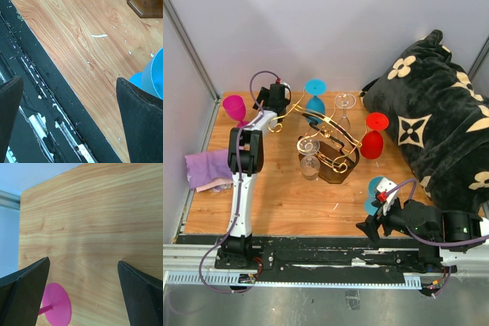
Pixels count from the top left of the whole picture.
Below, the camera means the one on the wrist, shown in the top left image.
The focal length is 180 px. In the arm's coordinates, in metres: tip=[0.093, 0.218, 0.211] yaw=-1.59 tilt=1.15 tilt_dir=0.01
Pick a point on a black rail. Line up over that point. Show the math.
Black rail: pixel (0, 55)
Where the gripper would land: (80, 97)
Offset right in the picture ≈ -0.170 m
Offset up in the picture ≈ 0.090 m
Picture right, in the arm's axes = (cos(yaw), sin(yaw)) = (cos(-1.59), sin(-1.59)) = (-0.019, -1.000)
Picture up, in the arm's axes = (-sin(yaw), cos(yaw)) = (1.000, -0.019)
Move = offset right × picture right + offset up × picture up = -0.170 × (-0.019, -1.000) + 0.090 × (1.000, -0.019) = (0.093, 0.168) m
New position = tip + move = (0.093, 0.218) + (0.093, 0.168) = (0.186, 0.386) m
Length of the move = √(0.093² + 0.168²) = 0.192 m
Lined up already (within 0.02 m)? 0.192 ≥ 0.02, so no
